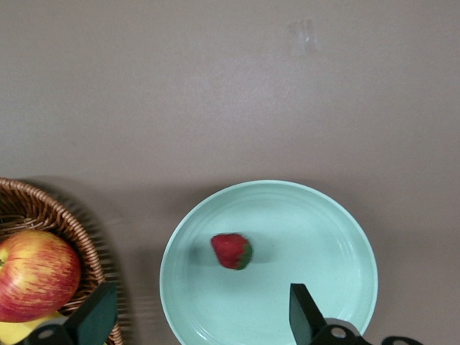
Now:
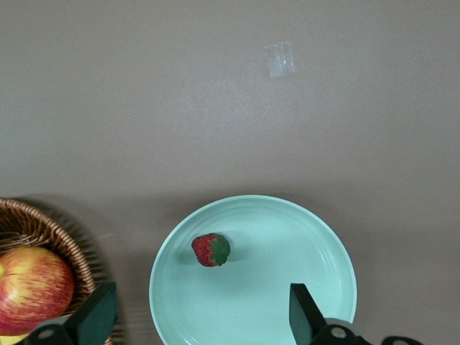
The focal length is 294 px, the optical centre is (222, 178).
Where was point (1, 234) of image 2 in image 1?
[4, 217]
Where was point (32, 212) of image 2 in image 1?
[38, 194]
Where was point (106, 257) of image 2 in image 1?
[114, 243]
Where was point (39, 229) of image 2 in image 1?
[45, 213]
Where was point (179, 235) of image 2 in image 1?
[193, 222]
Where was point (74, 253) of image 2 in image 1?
[81, 238]
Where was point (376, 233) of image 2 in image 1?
[398, 223]
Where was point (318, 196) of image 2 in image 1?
[339, 183]
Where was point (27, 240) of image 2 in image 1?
[32, 224]
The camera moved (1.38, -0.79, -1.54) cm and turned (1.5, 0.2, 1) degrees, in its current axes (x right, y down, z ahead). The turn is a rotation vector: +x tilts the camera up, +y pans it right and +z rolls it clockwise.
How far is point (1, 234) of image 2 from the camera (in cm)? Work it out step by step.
Same point in image 1: (4, 217)
Lens distortion: small
Corrected for the turn = (4, 217) rotated by (-1.5, -0.2, -1) degrees = (2, 229)
Shift in y = 229 - 234 = -5 px, too small to triangulate
Depth: about 29.8 cm
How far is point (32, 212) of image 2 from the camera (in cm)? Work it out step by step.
Same point in image 1: (38, 194)
Lens distortion: small
Corrected for the turn = (38, 194) rotated by (-1.5, -0.2, -1) degrees = (37, 205)
Shift in y = 205 - 212 = -7 px, too small to triangulate
Depth: about 26.7 cm
